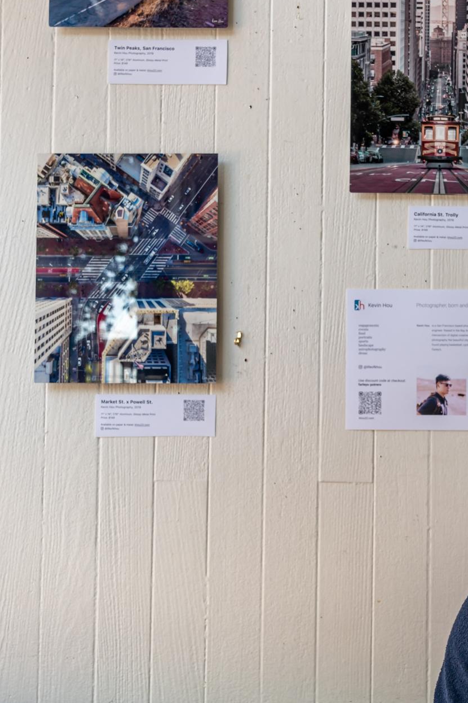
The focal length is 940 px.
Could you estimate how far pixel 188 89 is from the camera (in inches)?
73.6

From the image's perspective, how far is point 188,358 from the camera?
1.81m

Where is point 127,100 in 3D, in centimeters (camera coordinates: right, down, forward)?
(-20, -48, 189)

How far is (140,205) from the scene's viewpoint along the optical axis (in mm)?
1846

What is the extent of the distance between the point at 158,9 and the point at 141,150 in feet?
0.89

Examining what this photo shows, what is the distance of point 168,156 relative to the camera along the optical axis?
1.85 meters

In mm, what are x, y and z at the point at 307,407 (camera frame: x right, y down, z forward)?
(142, 107, 1781)

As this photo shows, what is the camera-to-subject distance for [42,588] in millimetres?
1815

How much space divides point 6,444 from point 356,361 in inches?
26.9

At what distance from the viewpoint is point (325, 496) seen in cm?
176

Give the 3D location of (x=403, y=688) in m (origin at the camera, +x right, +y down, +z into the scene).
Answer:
(0.32, 0.63, 1.71)

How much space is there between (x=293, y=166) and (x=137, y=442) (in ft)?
1.98

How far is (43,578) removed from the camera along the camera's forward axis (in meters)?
1.82

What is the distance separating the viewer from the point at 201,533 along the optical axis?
1781 millimetres

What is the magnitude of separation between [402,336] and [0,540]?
85 centimetres

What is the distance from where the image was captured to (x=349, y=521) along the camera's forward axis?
5.74ft

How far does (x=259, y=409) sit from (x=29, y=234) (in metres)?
0.56

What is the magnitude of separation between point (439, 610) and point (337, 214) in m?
0.77
